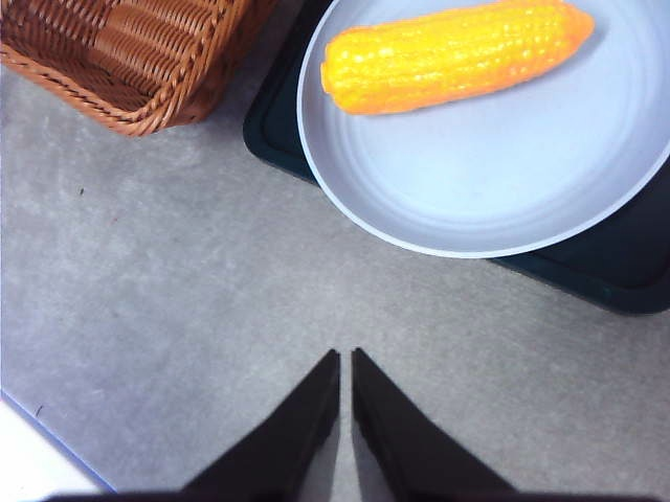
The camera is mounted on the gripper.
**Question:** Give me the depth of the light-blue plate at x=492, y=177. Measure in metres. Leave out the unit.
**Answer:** 0.255

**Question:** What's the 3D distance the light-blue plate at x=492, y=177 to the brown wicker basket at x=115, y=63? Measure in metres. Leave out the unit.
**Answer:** 0.297

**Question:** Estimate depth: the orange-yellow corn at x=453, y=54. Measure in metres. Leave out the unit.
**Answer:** 0.237

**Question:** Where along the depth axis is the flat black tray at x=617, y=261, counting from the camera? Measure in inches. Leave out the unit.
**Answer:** 9.1

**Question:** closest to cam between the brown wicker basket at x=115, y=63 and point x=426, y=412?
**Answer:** point x=426, y=412

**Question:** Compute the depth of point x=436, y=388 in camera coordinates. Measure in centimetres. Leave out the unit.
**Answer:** 24.8

